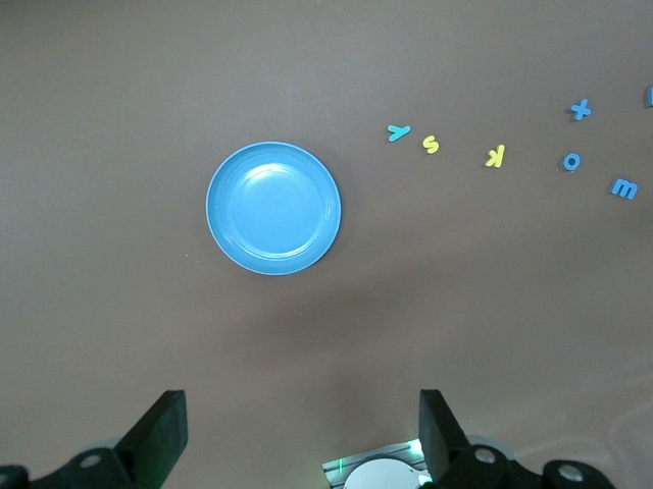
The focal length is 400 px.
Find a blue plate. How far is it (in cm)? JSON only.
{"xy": [274, 208], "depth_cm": 59.8}
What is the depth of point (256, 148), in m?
0.57
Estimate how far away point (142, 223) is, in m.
0.60
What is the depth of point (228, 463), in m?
0.71
